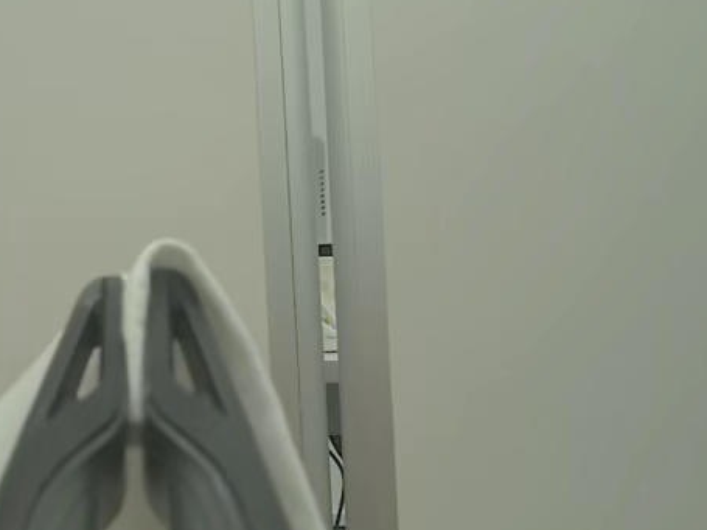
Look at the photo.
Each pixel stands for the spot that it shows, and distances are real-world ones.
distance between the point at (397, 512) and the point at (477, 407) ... 0.085 metres.
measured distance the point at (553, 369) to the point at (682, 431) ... 0.077 metres.
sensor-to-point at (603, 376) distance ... 0.516 metres.
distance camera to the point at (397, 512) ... 0.526 metres.
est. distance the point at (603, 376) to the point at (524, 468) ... 0.073 metres.
